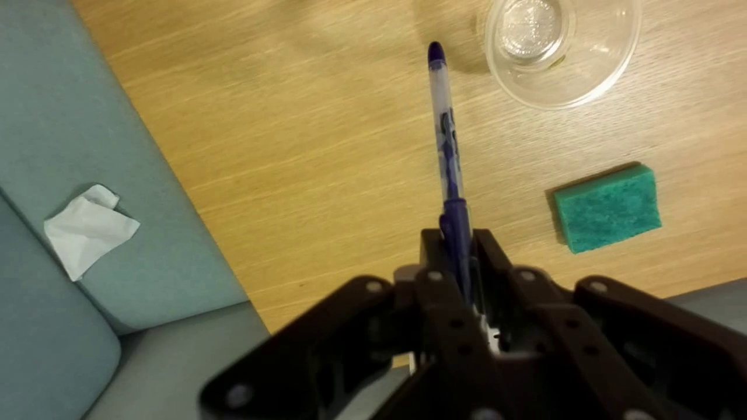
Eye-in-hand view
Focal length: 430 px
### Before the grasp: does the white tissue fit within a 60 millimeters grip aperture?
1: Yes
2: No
2

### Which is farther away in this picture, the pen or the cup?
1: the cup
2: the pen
1

